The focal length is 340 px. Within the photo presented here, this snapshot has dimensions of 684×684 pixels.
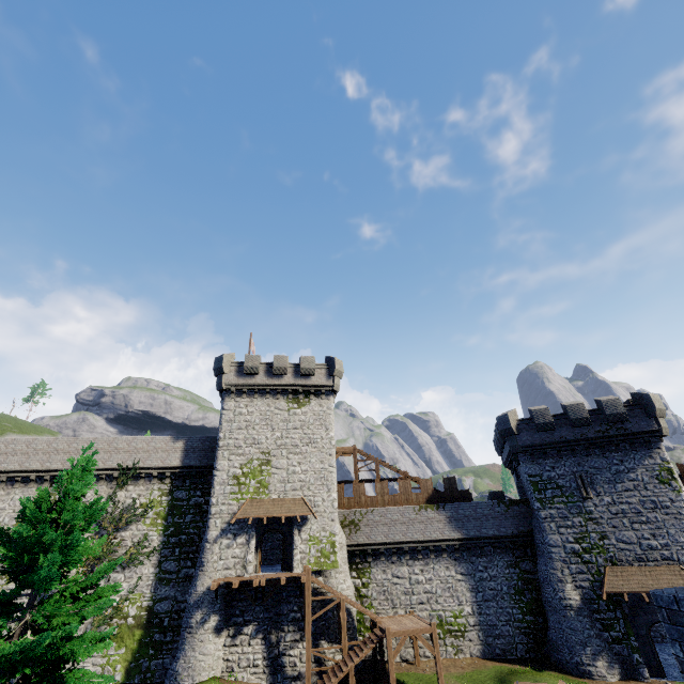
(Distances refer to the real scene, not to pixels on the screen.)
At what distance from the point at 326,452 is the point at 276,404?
611 cm

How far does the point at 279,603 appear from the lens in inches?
950

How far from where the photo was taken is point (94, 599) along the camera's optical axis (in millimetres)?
10672

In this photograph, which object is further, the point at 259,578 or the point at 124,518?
the point at 124,518

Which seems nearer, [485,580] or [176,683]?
[176,683]

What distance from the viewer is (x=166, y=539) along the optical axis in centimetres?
2691

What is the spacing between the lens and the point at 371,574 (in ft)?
89.8

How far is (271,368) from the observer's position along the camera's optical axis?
31656 mm

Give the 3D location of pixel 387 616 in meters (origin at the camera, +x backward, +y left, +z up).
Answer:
(-24.56, -3.26, -19.69)

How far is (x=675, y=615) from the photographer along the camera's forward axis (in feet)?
16.0

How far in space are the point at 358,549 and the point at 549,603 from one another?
549 inches

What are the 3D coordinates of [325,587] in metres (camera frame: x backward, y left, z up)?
(-23.20, 1.12, -16.64)

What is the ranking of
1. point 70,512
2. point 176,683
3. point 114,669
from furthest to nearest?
point 114,669 > point 176,683 > point 70,512

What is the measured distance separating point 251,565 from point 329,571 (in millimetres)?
5692

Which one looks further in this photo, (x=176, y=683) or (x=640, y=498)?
(x=640, y=498)

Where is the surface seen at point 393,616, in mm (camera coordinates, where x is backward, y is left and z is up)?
(-24453, -3706, -19601)

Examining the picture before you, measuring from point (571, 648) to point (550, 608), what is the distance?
2.12 meters

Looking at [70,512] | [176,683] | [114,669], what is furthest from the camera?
[114,669]

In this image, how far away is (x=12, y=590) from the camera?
9.78 metres

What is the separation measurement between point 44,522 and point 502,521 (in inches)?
1167

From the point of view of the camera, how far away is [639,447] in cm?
2598

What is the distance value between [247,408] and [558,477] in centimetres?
2593

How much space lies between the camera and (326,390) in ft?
105
